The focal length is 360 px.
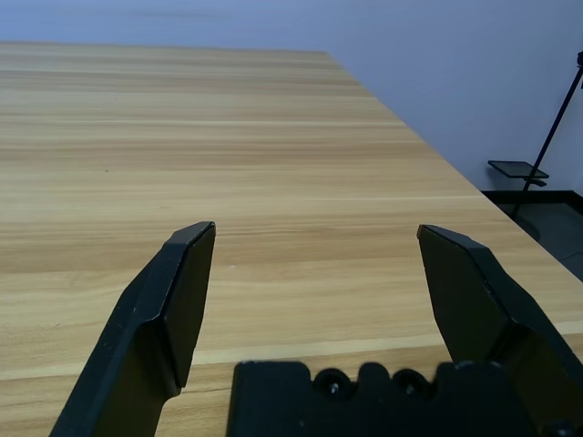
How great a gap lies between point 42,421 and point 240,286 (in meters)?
0.125

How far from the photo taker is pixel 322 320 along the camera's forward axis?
22.8 centimetres

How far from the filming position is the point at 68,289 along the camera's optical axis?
0.737 feet

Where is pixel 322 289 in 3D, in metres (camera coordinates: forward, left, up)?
(0.250, -0.025, -0.050)

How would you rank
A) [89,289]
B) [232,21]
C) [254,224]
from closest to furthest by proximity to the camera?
1. [89,289]
2. [254,224]
3. [232,21]

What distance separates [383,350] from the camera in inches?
8.42

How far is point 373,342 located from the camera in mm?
218

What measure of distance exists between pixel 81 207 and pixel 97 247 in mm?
66

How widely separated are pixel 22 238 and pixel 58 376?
0.139 meters

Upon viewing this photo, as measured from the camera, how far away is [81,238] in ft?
0.880

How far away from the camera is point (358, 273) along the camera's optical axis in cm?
26.5

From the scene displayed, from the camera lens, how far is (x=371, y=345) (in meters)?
0.216

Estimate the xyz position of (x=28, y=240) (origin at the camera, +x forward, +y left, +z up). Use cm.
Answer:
(26.6, 19.2, -1.7)

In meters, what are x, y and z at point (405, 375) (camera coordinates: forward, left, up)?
(0.063, -0.021, -0.028)

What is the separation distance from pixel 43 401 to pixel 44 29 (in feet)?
2.489

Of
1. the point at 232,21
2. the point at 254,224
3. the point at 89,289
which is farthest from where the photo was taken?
the point at 232,21

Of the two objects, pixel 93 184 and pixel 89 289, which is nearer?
pixel 89 289

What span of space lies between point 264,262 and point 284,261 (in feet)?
0.050

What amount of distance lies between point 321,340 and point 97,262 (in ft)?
0.525

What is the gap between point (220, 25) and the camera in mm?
764

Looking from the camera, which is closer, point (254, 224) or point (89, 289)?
point (89, 289)

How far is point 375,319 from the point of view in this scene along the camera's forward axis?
0.233 meters
